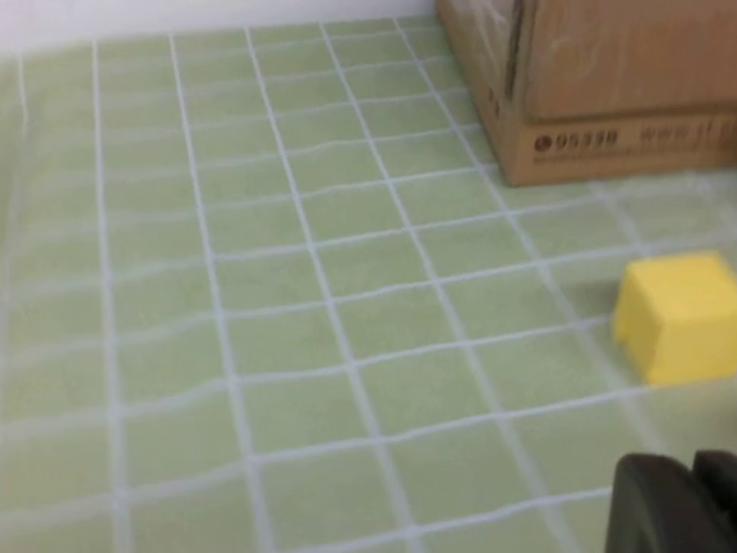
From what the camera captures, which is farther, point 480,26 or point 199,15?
point 199,15

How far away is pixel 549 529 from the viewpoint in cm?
32.4

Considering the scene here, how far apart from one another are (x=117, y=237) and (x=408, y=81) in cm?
22.0

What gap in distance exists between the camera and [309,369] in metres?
0.39

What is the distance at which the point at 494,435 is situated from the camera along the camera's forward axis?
0.36 m

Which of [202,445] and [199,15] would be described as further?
[199,15]

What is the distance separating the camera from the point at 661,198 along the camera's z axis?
478 millimetres

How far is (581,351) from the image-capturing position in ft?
1.29

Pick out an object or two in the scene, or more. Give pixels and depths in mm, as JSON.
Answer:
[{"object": "yellow cube", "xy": [683, 315], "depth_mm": 355}]

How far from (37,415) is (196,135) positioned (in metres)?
0.22

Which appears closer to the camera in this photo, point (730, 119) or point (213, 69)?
point (730, 119)

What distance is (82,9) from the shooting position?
0.62 m

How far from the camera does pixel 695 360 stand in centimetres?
36.8

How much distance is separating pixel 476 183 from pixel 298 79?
0.15m

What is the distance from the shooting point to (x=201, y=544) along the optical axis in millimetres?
320

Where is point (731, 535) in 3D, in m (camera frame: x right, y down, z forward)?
(0.035, 0.025, 0.091)

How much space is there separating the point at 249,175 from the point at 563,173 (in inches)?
6.53

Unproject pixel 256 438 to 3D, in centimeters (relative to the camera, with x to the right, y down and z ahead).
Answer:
(-4.4, 6.3, 35.7)
